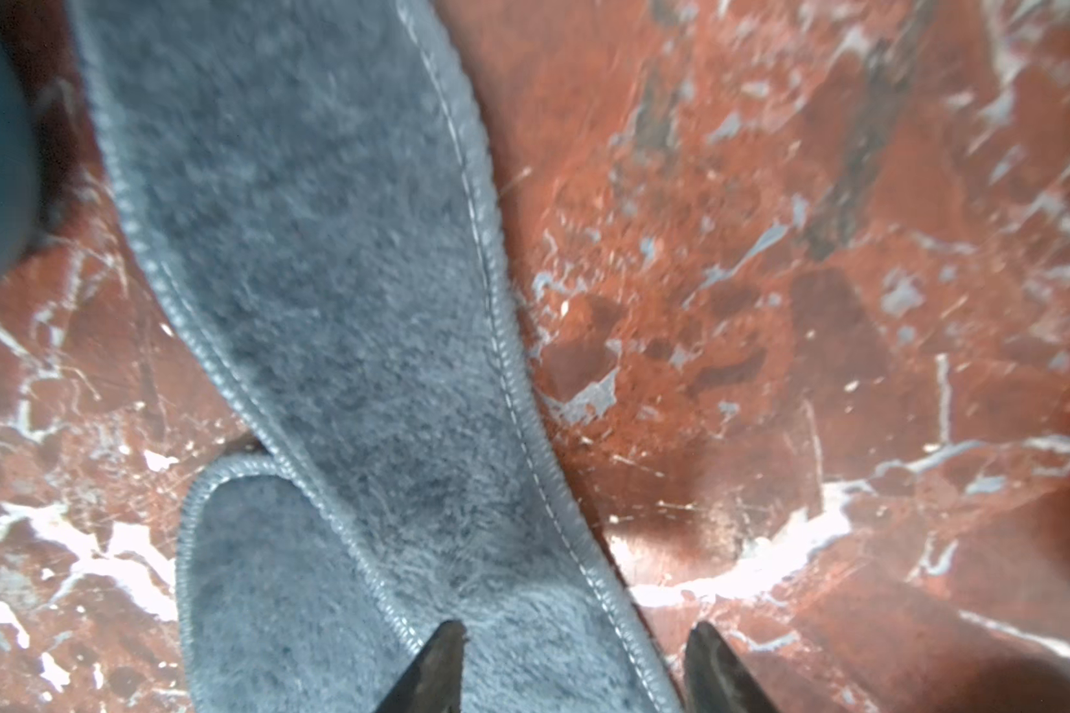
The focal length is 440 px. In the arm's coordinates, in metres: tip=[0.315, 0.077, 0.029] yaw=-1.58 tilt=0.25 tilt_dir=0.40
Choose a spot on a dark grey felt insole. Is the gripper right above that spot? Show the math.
Dark grey felt insole: at (294, 138)
Going straight down, the gripper lands at: (581, 579)
Error right in the picture ≈ -0.062 m
Error up in the picture ≈ 0.098 m
Picture right, in the arm's axes = (cos(yaw), sin(yaw)) = (cos(-1.58), sin(-1.58)) = (-0.009, -1.000)
Picture up, in the arm's axes = (-sin(yaw), cos(yaw)) = (1.000, -0.009)
Move = error right × picture right + error up × picture up = -0.062 × (-0.009, -1.000) + 0.098 × (1.000, -0.009) = (0.099, 0.061) m
New position = tip + move = (0.315, 0.077) + (0.099, 0.061) = (0.414, 0.138) m
Distance to move = √(0.099² + 0.061²) = 0.116 m
Lined up (within 0.02 m)? 0.116 ≥ 0.02, so no
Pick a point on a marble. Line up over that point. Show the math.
Marble: at (816, 198)
Going straight down, the gripper lands at: (581, 579)
Error right in the picture ≈ 0.048 m
Error up in the picture ≈ 0.087 m
Picture right, in the arm's axes = (cos(yaw), sin(yaw)) = (cos(-1.58), sin(-1.58)) = (-0.009, -1.000)
Picture up, in the arm's axes = (-sin(yaw), cos(yaw)) = (1.000, -0.009)
Move = error right × picture right + error up × picture up = 0.048 × (-0.009, -1.000) + 0.087 × (1.000, -0.009) = (0.087, -0.049) m
New position = tip + move = (0.315, 0.077) + (0.087, -0.049) = (0.402, 0.028) m
Distance to move = √(0.087² + (-0.049)²) = 0.100 m
Lined up to begin with (within 0.02 m)? 0.100 ≥ 0.02, so no
